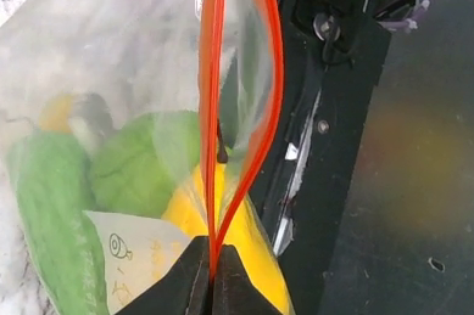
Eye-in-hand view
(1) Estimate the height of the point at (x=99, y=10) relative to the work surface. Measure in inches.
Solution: about 0.0 inches
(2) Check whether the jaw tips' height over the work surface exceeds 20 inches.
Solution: no
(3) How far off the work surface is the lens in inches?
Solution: about 14.3 inches
